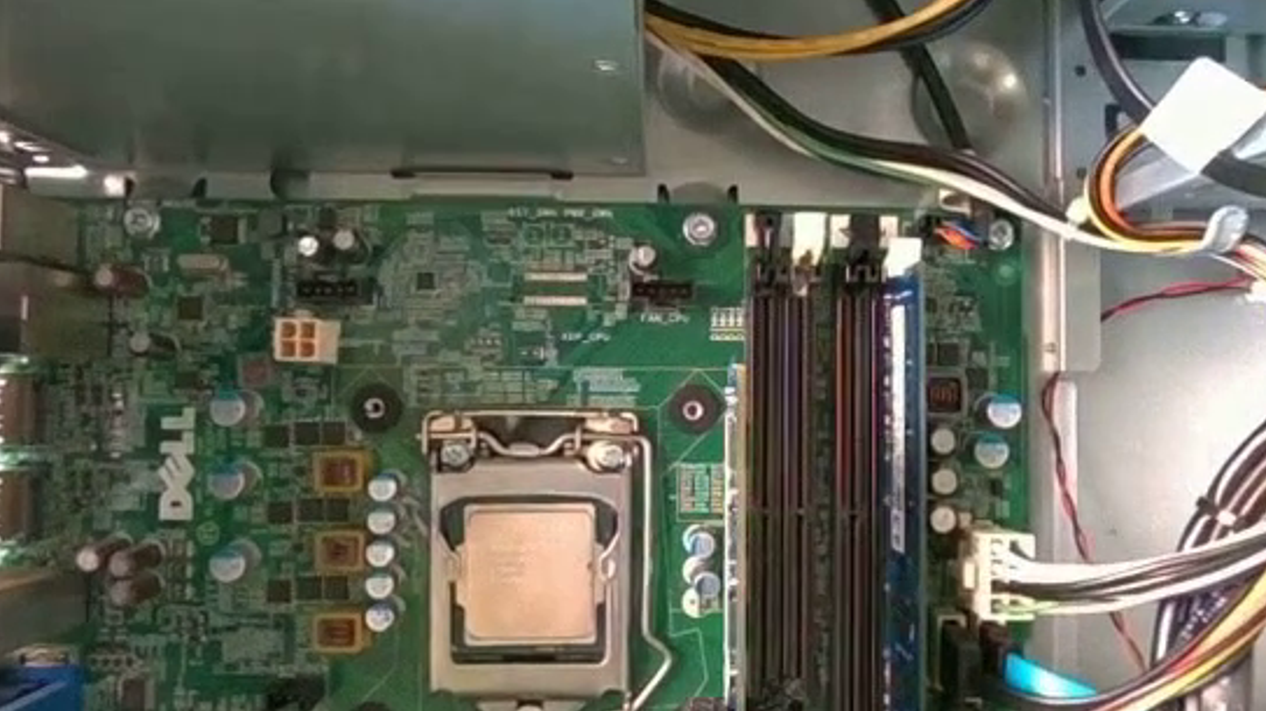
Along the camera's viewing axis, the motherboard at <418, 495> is 8.5 inches out.
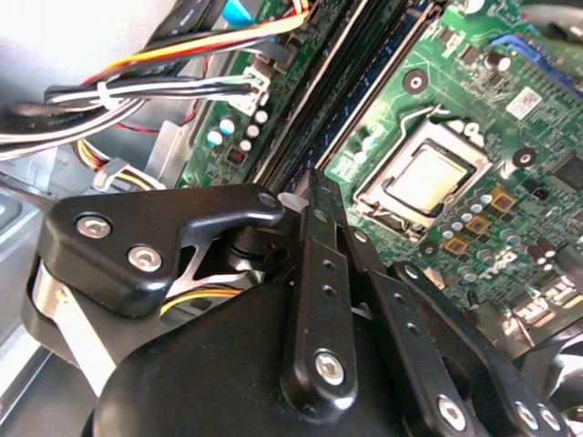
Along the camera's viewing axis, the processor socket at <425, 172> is 7.7 inches out.
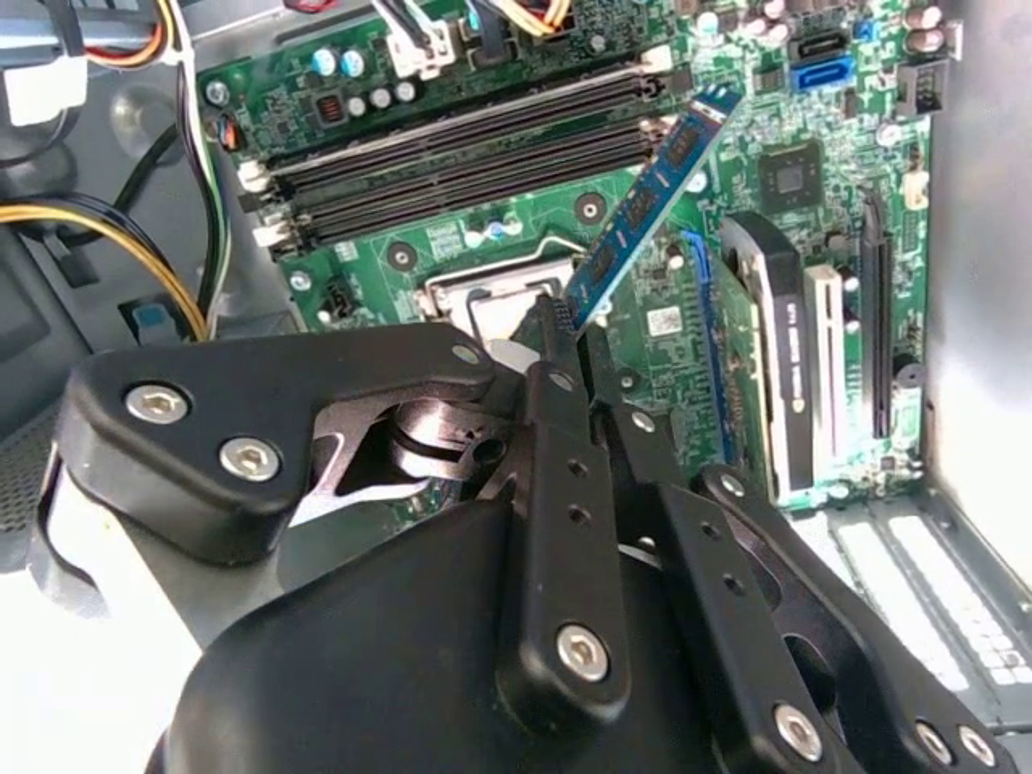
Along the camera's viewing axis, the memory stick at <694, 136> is 5.8 inches out.
